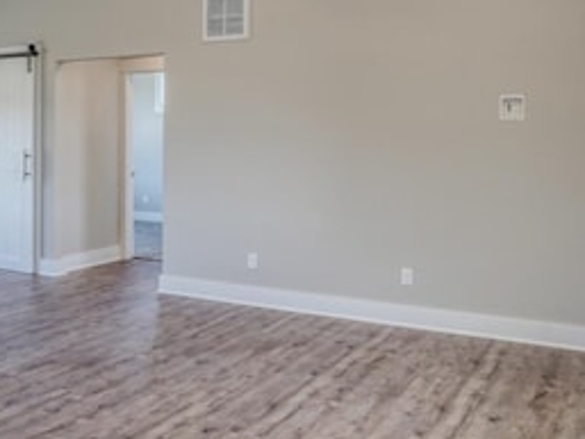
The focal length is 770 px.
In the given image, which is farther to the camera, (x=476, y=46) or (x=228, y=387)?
(x=476, y=46)

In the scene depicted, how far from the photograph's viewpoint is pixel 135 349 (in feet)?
16.7

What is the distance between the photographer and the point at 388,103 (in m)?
5.88

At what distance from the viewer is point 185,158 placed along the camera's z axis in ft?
21.6

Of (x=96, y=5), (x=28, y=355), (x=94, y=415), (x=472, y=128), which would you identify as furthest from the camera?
(x=96, y=5)

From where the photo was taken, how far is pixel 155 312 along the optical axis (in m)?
6.08

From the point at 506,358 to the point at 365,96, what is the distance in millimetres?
2004

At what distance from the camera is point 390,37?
5824mm

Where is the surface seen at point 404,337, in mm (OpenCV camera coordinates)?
(722, 786, 5717)

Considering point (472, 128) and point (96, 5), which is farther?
point (96, 5)

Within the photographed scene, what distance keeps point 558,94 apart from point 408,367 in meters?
2.05

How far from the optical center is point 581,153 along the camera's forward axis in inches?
215

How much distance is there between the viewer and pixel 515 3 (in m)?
5.48

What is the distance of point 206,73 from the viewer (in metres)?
6.44

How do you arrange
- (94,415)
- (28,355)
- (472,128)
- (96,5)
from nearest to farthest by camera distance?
(94,415), (28,355), (472,128), (96,5)

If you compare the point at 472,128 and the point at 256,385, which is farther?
the point at 472,128

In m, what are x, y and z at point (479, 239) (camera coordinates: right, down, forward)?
(1.24, 0.11, 5.77)

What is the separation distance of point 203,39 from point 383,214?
6.73ft

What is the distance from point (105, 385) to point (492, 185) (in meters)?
2.98

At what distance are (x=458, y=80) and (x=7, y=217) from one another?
453 cm

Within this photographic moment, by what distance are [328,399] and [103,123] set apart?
177 inches

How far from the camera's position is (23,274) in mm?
7403

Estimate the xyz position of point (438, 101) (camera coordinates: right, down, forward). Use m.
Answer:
(1.01, -0.86, 5.76)
